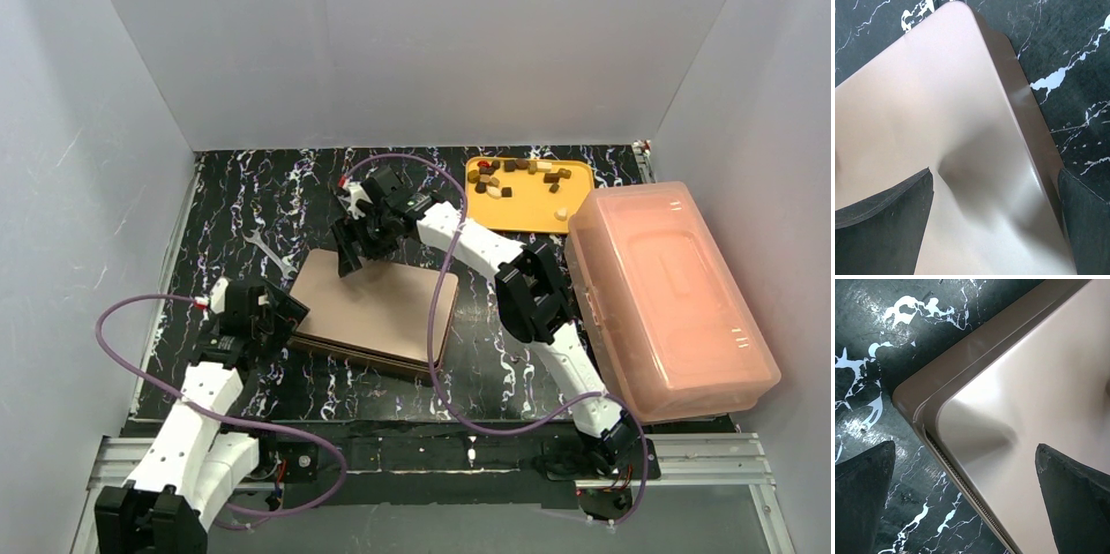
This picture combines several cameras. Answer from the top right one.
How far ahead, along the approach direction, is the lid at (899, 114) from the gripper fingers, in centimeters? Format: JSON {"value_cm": 3.7}
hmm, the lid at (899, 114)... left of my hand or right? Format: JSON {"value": "left"}
